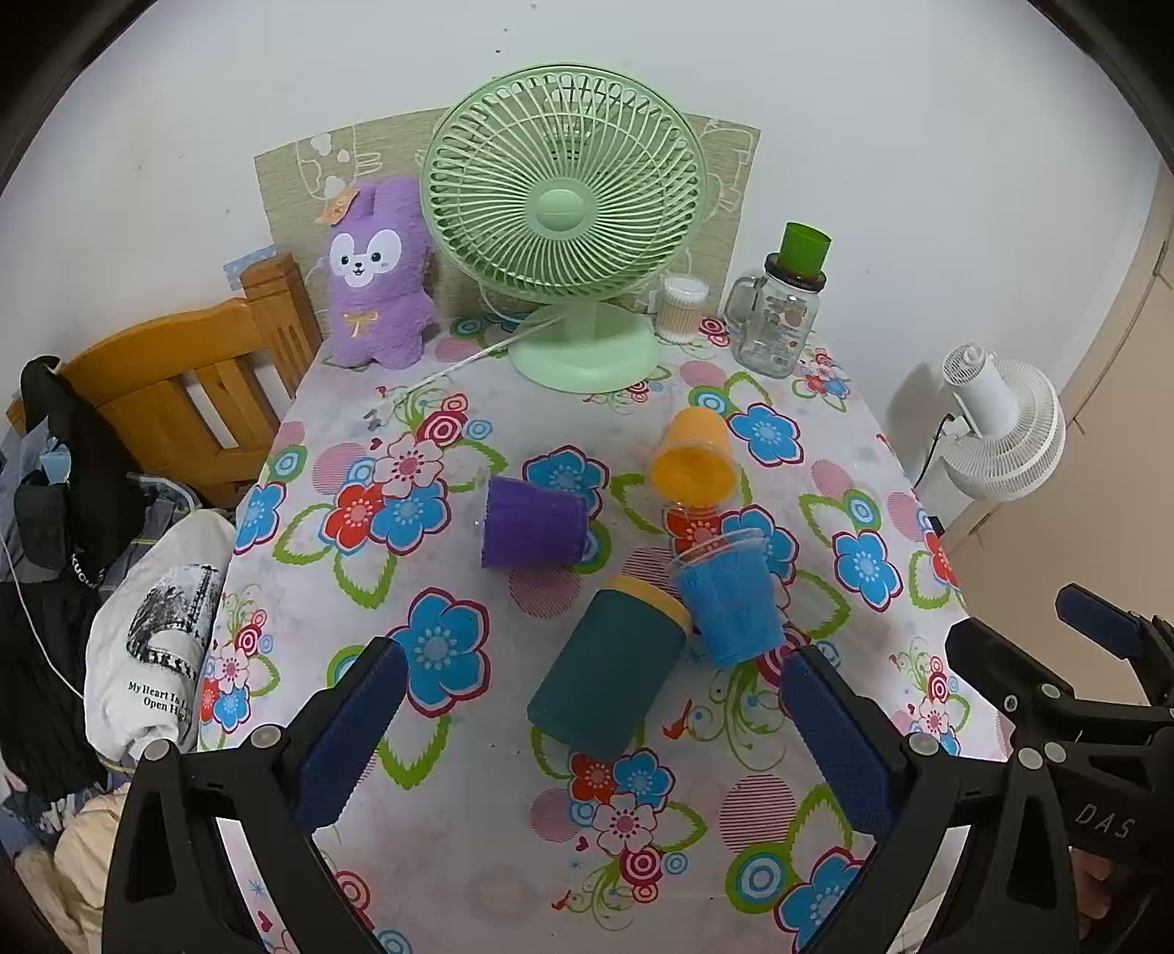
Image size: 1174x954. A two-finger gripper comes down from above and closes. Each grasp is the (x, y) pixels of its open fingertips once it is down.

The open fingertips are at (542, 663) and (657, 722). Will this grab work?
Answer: Yes

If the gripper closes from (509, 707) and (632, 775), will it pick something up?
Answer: No

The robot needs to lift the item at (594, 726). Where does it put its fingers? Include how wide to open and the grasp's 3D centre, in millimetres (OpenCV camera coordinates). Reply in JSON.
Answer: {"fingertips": [[552, 641], [670, 704]], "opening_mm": 88, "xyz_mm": [13, 105, 278]}

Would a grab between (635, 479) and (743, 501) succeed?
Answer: No

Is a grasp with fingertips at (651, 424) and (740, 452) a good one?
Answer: Yes

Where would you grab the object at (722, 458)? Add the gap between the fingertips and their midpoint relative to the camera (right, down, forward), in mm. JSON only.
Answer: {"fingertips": [[655, 430], [737, 459]], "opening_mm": 75, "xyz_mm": [91, -57, 377]}

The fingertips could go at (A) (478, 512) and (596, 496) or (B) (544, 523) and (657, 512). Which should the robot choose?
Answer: A

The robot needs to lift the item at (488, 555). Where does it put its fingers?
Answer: [[475, 536], [599, 526]]

